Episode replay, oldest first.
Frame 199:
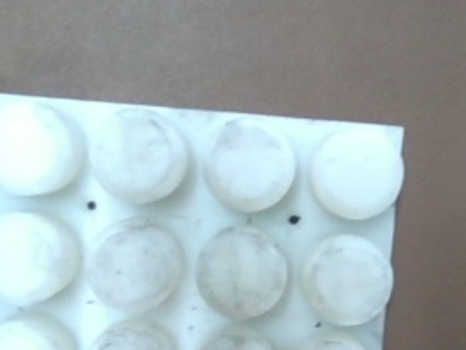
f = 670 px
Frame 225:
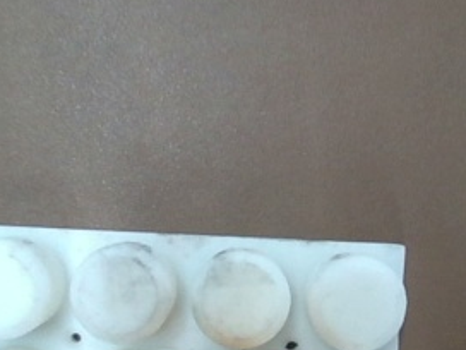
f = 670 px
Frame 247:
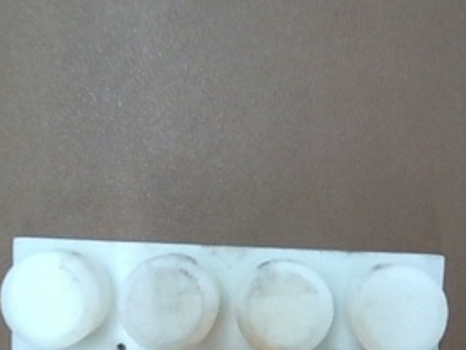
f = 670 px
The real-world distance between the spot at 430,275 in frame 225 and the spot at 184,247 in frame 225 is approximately 3.0 inches.
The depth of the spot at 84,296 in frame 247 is 7.1 inches.
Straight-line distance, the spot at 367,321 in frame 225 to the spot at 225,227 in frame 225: 2.0 inches.
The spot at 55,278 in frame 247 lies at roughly 7.1 inches from the camera.
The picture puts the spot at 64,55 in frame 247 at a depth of 8.2 inches.
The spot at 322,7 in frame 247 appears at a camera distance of 8.1 inches.
